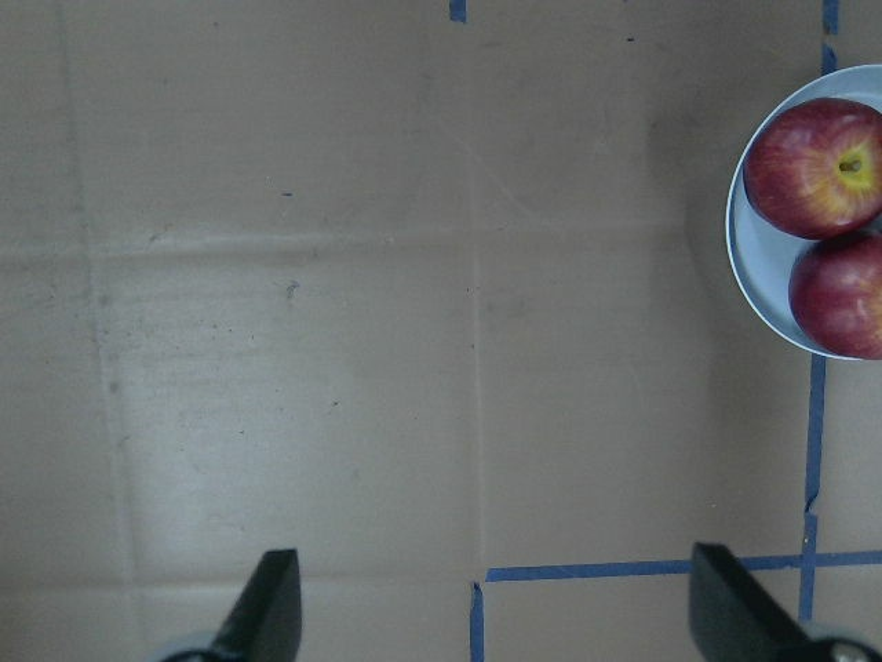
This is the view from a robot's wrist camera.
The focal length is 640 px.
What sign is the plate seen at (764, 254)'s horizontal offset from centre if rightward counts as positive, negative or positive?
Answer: positive
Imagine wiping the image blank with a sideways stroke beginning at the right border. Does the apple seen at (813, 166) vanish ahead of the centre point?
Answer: yes
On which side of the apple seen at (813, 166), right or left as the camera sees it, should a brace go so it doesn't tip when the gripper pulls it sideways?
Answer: left
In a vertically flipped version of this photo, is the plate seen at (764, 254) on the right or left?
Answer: right
